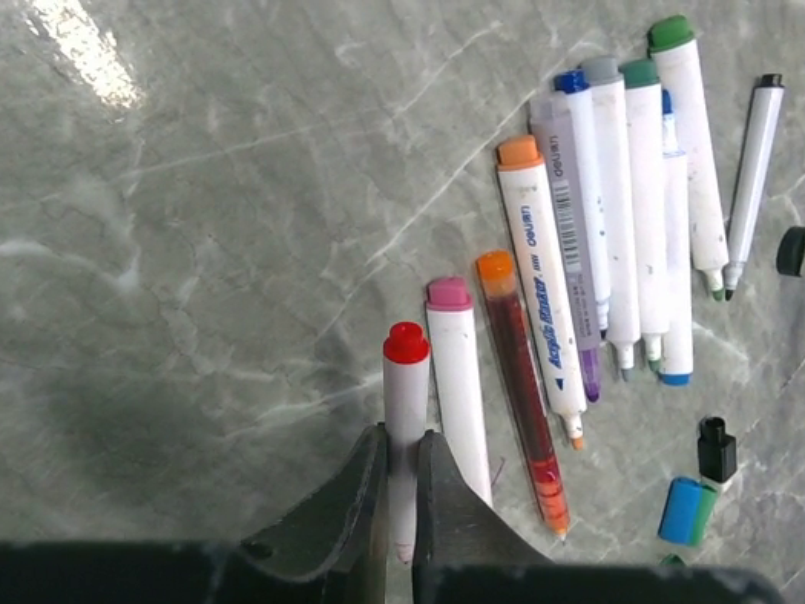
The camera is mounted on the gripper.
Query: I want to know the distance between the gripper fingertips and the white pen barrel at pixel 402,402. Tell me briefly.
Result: The white pen barrel at pixel 402,402 is located 0.8 inches from the end effector's fingertips.
